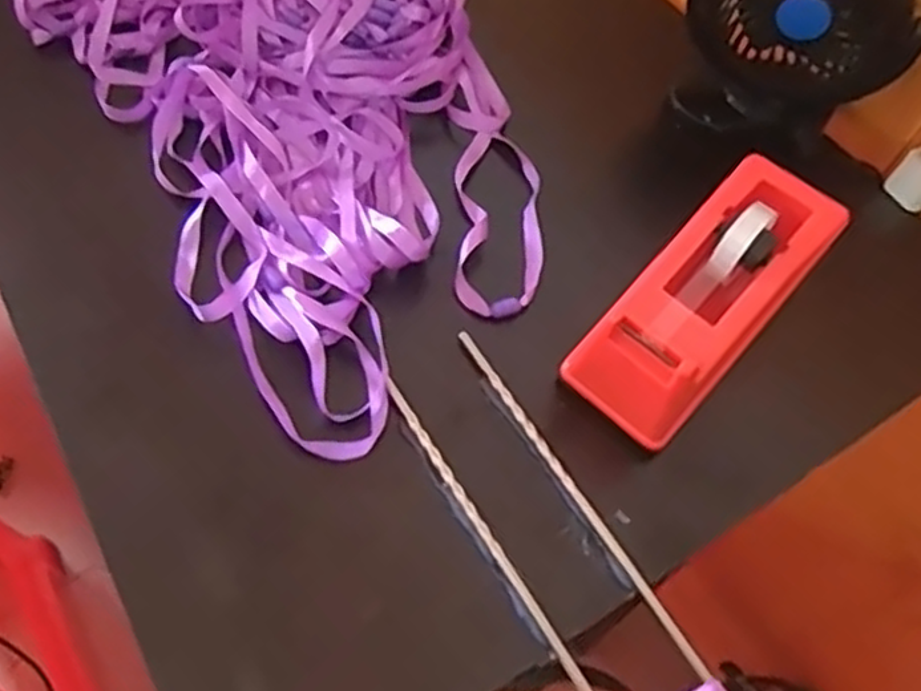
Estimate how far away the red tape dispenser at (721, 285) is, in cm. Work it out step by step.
Edge pixels: (804, 181), (605, 417)
True size ≈ 15.7 cm
Size in the image = √((804 − 605)² + (417 − 181)²) = 309 px
Focal length ≈ 880 px
Distance = focal length × true size ÷ size in the image = 880 × 15.7 ÷ 309 = 44.7 cm
